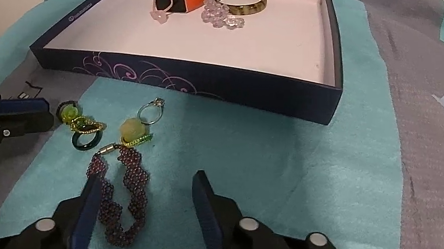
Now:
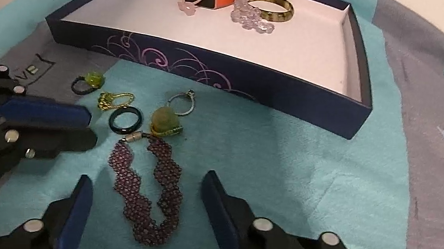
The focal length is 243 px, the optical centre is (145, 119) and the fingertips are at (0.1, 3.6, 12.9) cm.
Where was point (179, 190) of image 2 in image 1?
[145, 194]
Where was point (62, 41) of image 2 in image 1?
[48, 66]
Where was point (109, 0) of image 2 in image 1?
[86, 21]
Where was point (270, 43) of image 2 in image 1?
[240, 38]
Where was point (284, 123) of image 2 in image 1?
[251, 118]
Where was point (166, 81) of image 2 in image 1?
[137, 93]
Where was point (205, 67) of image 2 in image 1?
[169, 75]
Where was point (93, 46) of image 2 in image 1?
[74, 68]
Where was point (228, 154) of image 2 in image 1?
[193, 156]
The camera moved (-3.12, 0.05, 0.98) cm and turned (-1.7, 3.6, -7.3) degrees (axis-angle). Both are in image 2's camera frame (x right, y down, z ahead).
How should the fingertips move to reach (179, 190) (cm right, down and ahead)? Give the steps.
In image 1: (145, 194)
Lens distortion: small
Corrected for the turn = (145, 194) rotated by (1.7, -3.6, 7.3) degrees = (121, 185)
Disparity in x = 121 - 179 = -58 px
Pixels from centre = 121 - 145 = -24 px
Depth = (focal length · move right - pixels from centre · move ahead) / disparity = (243 · (-3.12) - (-24) · 0.98) / (-58) = (-758.16 - (-23.52)) / (-58) = -734.64 / (-58) = 12.7 cm
Right of the camera = (x - centre x) · depth / focal length = (179 - 145) · 12.7 / 243 = 1.8 cm
Down from the camera = (y - centre y) · depth / focal length = (190 - 119) · 12.7 / 243 = 3.7 cm
From the fingertips = (right, down, depth) - fingertips = (1.8, 3.7, 12.7) - (0.1, 3.6, 12.9) = (1.7, 0.1, -0.2) cm
Between the fingers? yes
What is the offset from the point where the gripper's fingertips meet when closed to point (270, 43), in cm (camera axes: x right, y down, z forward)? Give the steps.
In image 1: (240, 38)
Lens distortion: too large to triangulate
Depth ≈ 19.1 cm
Right of the camera ≈ 11.3 cm
Down from the camera ≈ -6.9 cm
From the fingertips = (right, down, depth) - fingertips = (11.3, -6.9, 19.1) - (0.1, 3.6, 12.9) = (11.2, -10.5, 6.2) cm
Between the fingers? no
